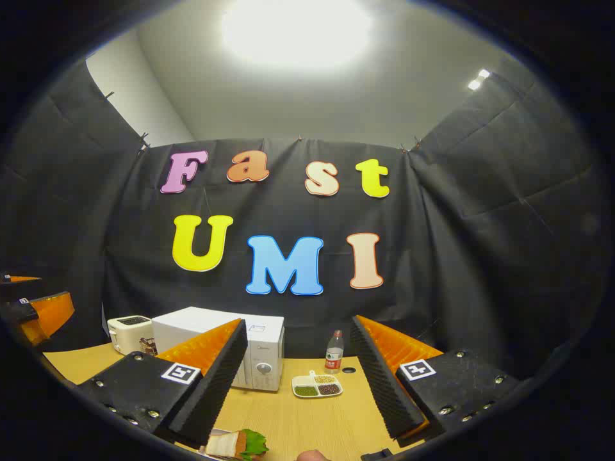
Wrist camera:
**is the point at 274,255 further away than 0.6 meters from cam**
Yes.

**Along the viewing direction, how far away is the point at 336,96?**
The camera is 1.73 meters from the point at 336,96.

**For the point at 208,118 and the point at 203,170, how much farther from the camera is the first?**
Roughly 1.02 meters.

**how far is the point at 274,255 from the point at 239,89 in real life**
It's about 2.11 meters.

**Distance of the point at 434,141 from the lens?**
0.88 meters from the camera.

**camera distance: the point at 394,175 less than the point at 239,89?**
Yes.

**Any idea how far the point at 336,96 is from the point at 394,175?**
approx 1.40 meters

**Based on this photo, what's the distance between the point at 203,170 and the point at 434,141?**
It's about 1.31 meters.

